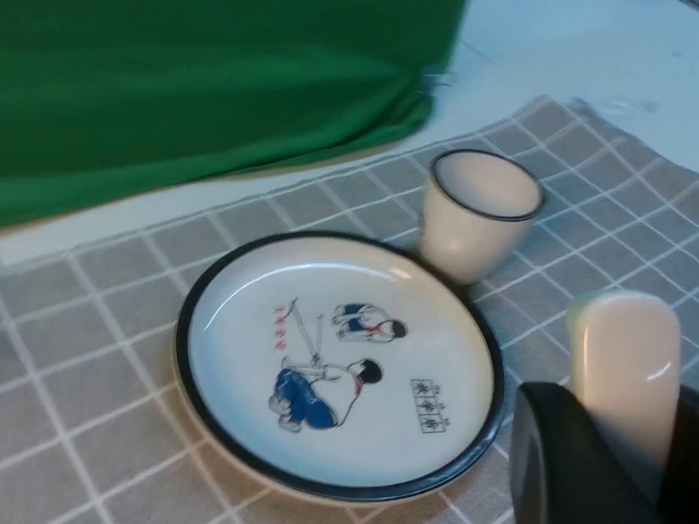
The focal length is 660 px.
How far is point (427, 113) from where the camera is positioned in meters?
0.626

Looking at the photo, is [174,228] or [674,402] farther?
[174,228]

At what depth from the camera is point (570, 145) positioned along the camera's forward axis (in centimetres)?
65.2

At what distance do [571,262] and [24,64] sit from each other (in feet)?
1.324

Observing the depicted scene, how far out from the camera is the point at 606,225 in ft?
1.879

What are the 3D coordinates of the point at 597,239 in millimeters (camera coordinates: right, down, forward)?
(208, -19, 555)

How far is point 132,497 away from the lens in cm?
31.1

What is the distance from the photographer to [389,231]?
1.640ft

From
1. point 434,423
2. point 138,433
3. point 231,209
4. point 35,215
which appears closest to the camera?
point 138,433

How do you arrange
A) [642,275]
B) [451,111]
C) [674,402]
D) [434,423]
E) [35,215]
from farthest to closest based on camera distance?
[451,111]
[642,275]
[35,215]
[434,423]
[674,402]

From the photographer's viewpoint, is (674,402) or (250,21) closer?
(674,402)

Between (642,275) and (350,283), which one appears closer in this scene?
(350,283)

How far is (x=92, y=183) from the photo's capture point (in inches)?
17.18

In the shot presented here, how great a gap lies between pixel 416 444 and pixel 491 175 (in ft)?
0.657

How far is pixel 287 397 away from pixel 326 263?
10.8 cm

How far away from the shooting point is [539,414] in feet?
0.340

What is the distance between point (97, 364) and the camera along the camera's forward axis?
0.359 metres

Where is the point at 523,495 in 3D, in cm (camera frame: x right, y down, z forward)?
(2.8, 3.8, 10.7)

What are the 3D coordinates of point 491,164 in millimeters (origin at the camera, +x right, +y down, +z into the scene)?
(99, -68, 461)

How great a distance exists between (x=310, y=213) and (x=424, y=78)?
0.197 metres

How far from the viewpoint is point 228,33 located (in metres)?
0.435

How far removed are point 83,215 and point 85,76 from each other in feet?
0.307

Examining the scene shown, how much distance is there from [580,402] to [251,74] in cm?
40.6
